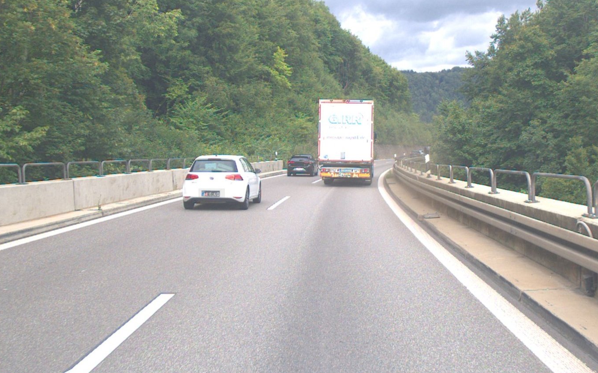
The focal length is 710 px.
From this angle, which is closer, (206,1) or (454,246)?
(454,246)

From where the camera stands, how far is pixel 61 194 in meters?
16.3

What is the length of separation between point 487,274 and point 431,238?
13.0 ft

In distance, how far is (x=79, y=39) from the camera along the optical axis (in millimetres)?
24506

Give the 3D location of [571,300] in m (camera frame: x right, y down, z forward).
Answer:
(2.65, 1.06, 6.84)

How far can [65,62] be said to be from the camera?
2184 cm

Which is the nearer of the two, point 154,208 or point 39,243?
point 39,243

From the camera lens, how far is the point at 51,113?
808 inches

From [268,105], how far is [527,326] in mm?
68530

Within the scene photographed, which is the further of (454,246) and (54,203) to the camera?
(54,203)

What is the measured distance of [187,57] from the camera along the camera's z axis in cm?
6475

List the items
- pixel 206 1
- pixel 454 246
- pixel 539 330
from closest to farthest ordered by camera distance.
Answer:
pixel 539 330
pixel 454 246
pixel 206 1

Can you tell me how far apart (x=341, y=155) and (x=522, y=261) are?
2321 cm

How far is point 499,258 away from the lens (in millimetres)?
9682

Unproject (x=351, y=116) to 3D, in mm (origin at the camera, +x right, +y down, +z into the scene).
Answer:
(2392, -3028, 32293)

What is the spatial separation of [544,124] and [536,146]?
3646 mm

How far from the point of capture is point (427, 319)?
6.67m

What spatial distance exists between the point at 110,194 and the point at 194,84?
4712 centimetres

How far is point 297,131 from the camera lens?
79.0 meters

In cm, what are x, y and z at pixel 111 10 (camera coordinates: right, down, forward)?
(-677, -606, 2586)

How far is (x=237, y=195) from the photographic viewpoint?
1808 cm

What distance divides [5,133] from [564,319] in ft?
56.4

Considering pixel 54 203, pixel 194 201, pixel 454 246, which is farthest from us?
pixel 194 201
